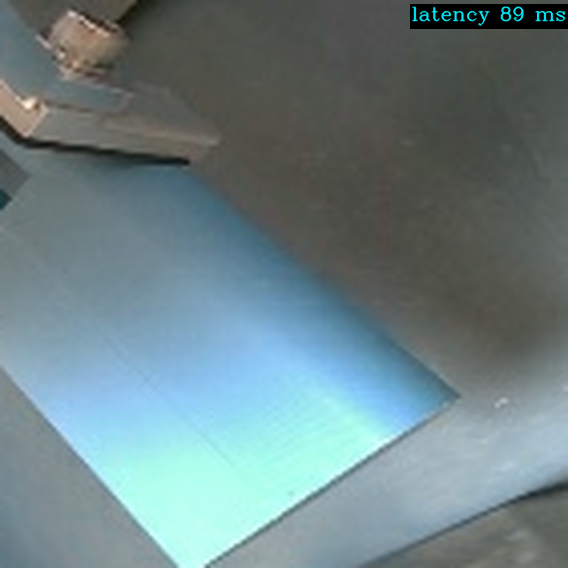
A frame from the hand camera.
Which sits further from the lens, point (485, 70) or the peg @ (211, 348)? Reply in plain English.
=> Of the peg @ (211, 348) and point (485, 70), the one sitting further away is point (485, 70).
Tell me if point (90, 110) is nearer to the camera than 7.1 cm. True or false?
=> False.
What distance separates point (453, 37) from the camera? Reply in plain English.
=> Point (453, 37) appears at a camera distance of 20.5 cm.
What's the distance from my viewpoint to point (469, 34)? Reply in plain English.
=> Point (469, 34) is at a depth of 20.3 cm.
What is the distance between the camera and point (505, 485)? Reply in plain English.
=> The z-distance from the camera to point (505, 485) is 20.1 cm.
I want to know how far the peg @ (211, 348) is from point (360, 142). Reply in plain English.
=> A string stretched from the peg @ (211, 348) to point (360, 142) would measure 12.0 cm.
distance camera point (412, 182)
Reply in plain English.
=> Point (412, 182) is at a depth of 21.1 cm.
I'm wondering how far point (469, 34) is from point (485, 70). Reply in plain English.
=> The straight-line distance between point (485, 70) and point (469, 34) is 1.3 cm.
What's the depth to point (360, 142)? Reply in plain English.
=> The depth of point (360, 142) is 21.7 cm.
